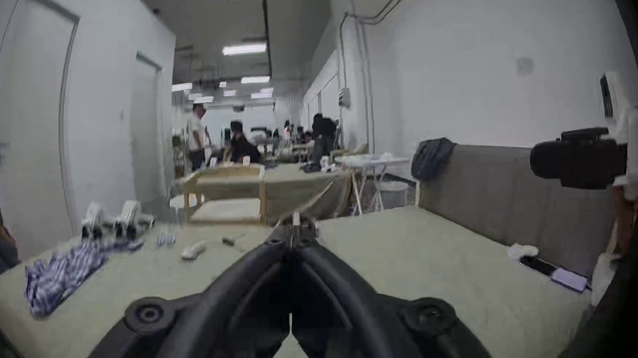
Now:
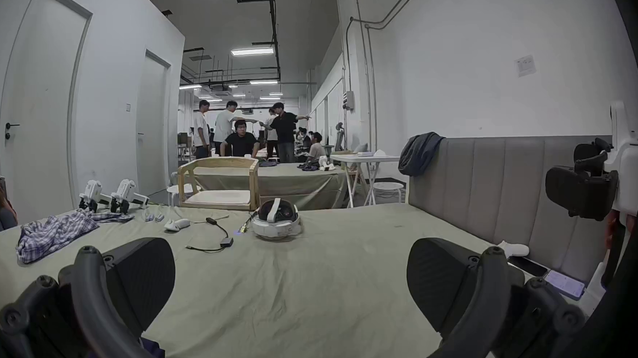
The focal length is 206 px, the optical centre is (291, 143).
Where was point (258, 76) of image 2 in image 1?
[249, 73]
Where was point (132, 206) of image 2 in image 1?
[139, 229]
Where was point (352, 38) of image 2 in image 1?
[346, 34]
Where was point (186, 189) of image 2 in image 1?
[191, 203]
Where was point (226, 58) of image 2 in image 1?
[217, 55]
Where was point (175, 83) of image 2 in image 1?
[167, 85]
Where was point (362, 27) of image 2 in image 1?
[356, 23]
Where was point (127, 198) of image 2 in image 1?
[133, 222]
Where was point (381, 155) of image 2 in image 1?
[388, 158]
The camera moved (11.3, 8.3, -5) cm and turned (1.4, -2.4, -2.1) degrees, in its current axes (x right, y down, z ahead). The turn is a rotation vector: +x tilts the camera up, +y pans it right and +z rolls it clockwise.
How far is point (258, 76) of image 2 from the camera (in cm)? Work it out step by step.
Match in image 1: (249, 73)
Lens distortion: small
With the camera's turn undone = (249, 73) rotated by (-1.4, 2.4, 2.1) degrees = (261, 78)
Parallax in x = 261 − 258 = 3 px, too small to triangulate
Depth by eye ≈ 790.5 cm
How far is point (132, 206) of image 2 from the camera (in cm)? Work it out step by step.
Match in image 1: (139, 229)
Lens distortion: too large to triangulate
Depth by eye ≈ 96.9 cm
